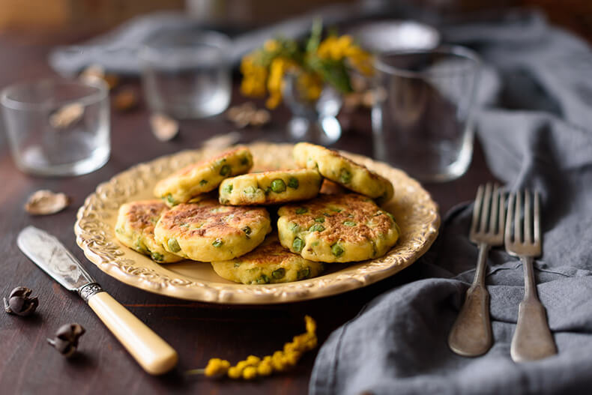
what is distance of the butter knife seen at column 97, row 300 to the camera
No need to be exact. 54 cm
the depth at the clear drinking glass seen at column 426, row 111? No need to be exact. 76 cm
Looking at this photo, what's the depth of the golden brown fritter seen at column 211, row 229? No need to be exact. 55 cm
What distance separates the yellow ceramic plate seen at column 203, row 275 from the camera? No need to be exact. 57 cm
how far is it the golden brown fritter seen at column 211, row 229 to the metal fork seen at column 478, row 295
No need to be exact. 17 cm
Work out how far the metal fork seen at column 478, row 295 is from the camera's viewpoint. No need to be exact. 55 cm
